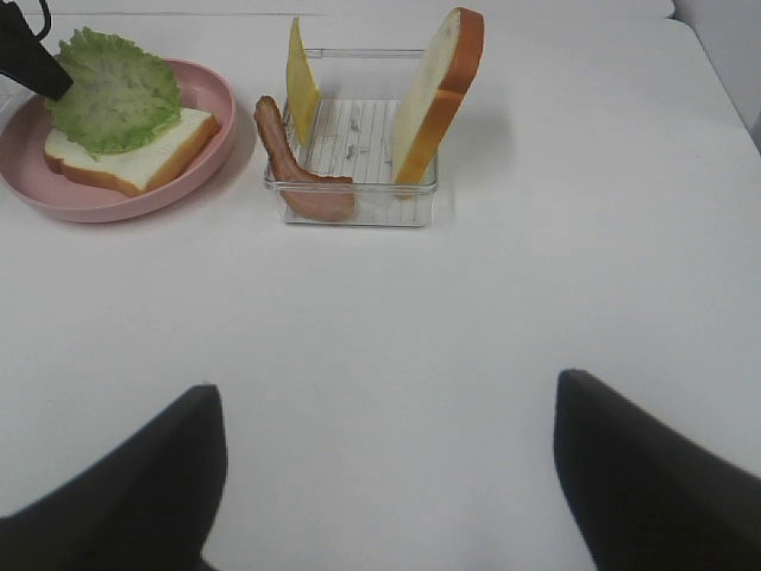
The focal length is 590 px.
Query: Which way — left or right — should the gripper slide to line up with the bacon strip?
[A] right
[B] left
Result: B
Query: Quick check: is the bread slice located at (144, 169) to the right of the end effector?
[A] Yes
[B] No
Result: B
